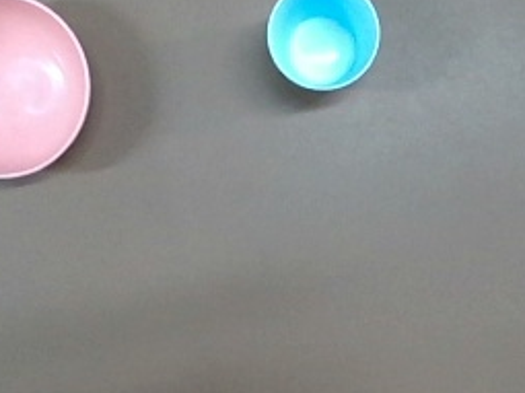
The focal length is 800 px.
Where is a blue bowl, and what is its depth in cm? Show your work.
Location: (324, 27)
Edges: (268, 33), (379, 33)
Apparent size = 379 - 268 = 111 px
Physical size ≈ 8.1 cm
Depth = focal length * physical size / apparent size = 800 * 8.1 / 111 = 58.4 cm
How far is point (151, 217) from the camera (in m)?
0.632
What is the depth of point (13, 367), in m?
0.639
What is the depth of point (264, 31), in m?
0.623
